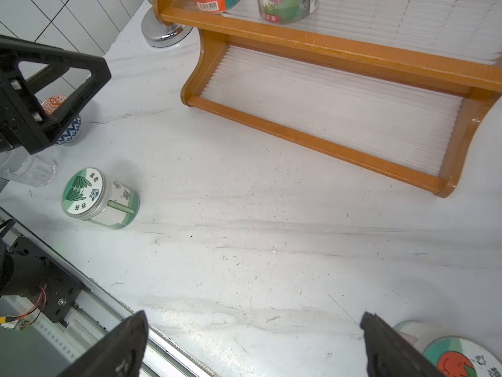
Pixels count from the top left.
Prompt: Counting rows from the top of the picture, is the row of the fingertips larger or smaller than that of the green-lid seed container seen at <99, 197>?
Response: larger

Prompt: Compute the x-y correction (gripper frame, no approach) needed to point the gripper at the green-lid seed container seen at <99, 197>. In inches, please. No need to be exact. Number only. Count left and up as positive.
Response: 10, -3

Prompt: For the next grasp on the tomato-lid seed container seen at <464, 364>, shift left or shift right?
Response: right

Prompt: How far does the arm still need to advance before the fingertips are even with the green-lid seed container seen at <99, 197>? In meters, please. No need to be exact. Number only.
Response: 0.26

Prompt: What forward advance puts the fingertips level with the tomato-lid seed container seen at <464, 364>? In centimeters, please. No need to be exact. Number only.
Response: 6

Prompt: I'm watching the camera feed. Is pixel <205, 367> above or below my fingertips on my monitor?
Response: below

